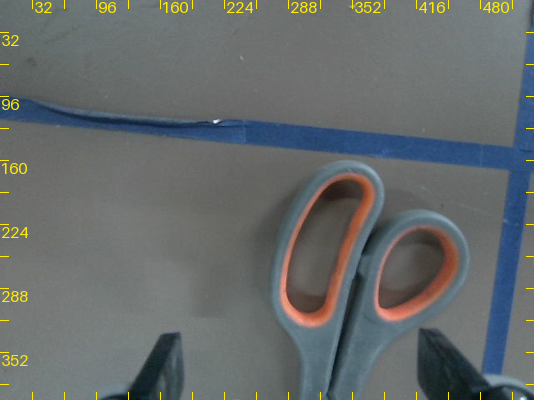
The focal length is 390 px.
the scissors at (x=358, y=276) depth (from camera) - 17cm
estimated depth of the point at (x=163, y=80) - 16cm
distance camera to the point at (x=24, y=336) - 16cm
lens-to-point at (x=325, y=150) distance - 16cm
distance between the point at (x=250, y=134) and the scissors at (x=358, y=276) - 8cm
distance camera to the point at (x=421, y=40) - 16cm
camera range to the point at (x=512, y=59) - 16cm
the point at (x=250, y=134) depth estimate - 16cm
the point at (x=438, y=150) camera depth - 17cm
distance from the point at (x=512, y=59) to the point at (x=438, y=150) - 5cm
